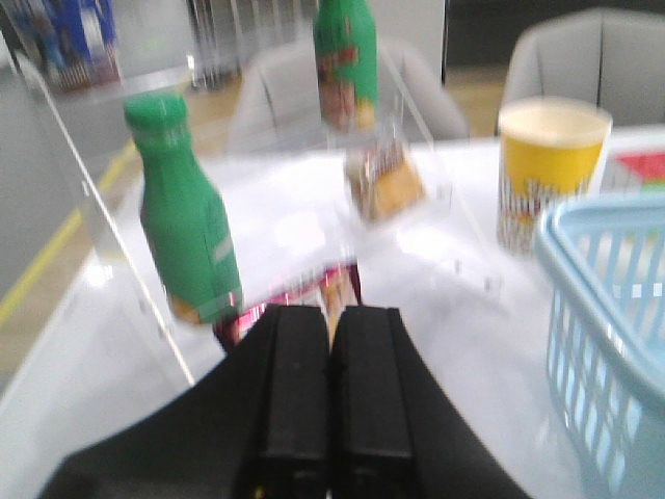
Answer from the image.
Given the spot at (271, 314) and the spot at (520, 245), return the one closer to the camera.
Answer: I'd say the spot at (271, 314).
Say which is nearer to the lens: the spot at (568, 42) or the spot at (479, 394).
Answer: Pretty sure it's the spot at (479, 394).
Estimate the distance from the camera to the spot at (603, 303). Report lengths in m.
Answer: It's roughly 0.322 m from the lens.
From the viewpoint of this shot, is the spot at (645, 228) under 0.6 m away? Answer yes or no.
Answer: yes
